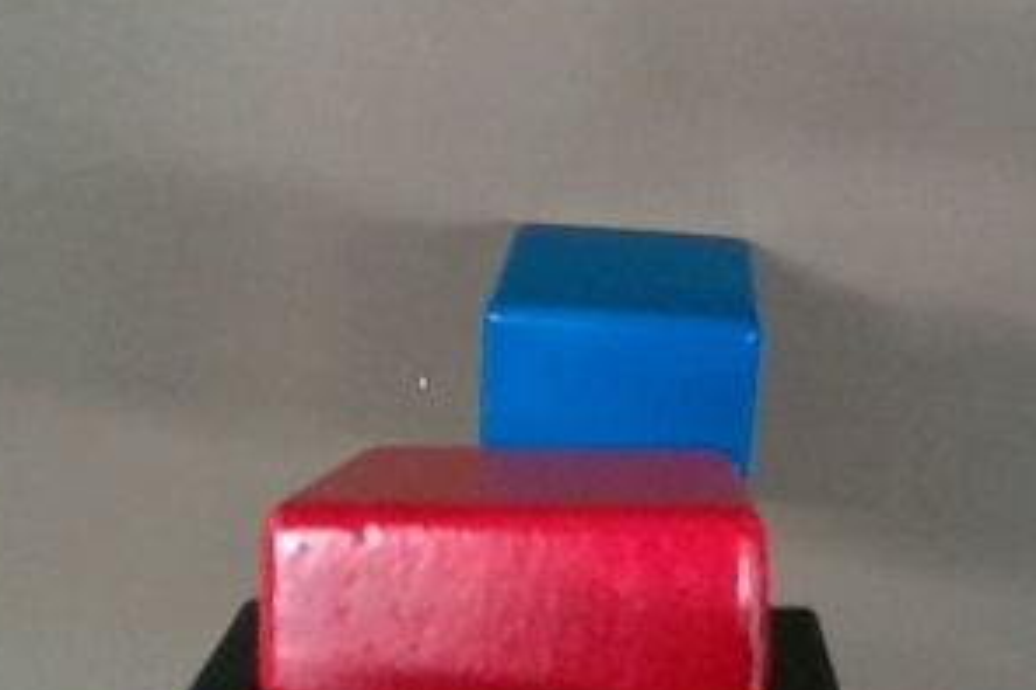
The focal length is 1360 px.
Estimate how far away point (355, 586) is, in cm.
13.6
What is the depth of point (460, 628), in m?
0.136
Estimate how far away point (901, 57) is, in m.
0.273
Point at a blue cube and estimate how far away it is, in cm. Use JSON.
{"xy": [624, 330], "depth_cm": 24.3}
